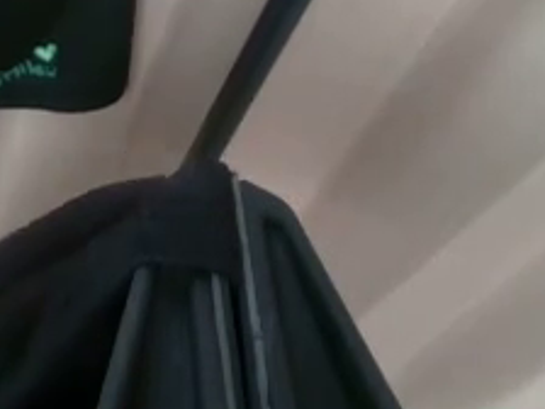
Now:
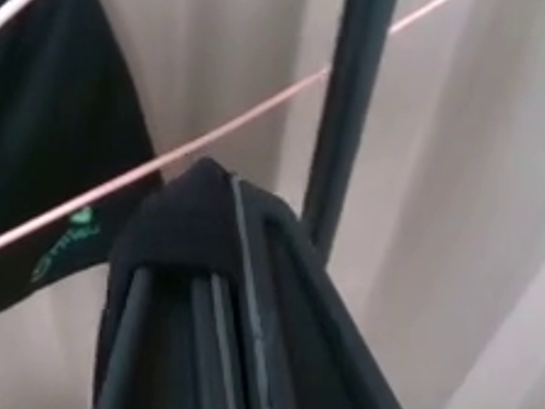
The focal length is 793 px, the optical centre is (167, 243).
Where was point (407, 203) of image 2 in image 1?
[334, 167]
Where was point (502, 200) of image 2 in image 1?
[413, 190]
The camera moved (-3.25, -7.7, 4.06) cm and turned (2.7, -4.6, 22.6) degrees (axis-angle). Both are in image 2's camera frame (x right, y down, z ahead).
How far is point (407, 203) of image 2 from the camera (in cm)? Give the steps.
Match in image 1: (334, 167)
Lens distortion: small
Corrected for the turn = (334, 167) rotated by (-2.7, 4.6, -22.6) degrees = (363, 131)
Parallax in y = 131 - 203 = -72 px
Pixels from centre = 131 - 243 = -112 px
Depth = (focal length * move down - pixels from centre * move ahead) / parallax = (793 * (-7.7) - (-112) * 4.06) / (-72) = (-6106.1 - (-454.72)) / (-72) = -5651.38 / (-72) = 78.5 cm
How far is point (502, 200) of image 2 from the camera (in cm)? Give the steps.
Match in image 1: (413, 190)
Lens distortion: small
Corrected for the turn = (413, 190) rotated by (-2.7, 4.6, -22.6) degrees = (448, 121)
Parallax in y = 121 - 200 = -79 px
Pixels from centre = 121 - 243 = -122 px
Depth = (focal length * move down - pixels from centre * move ahead) / parallax = (793 * (-7.7) - (-122) * 4.06) / (-79) = (-6106.1 - (-495.32)) / (-79) = -5610.78 / (-79) = 71.0 cm
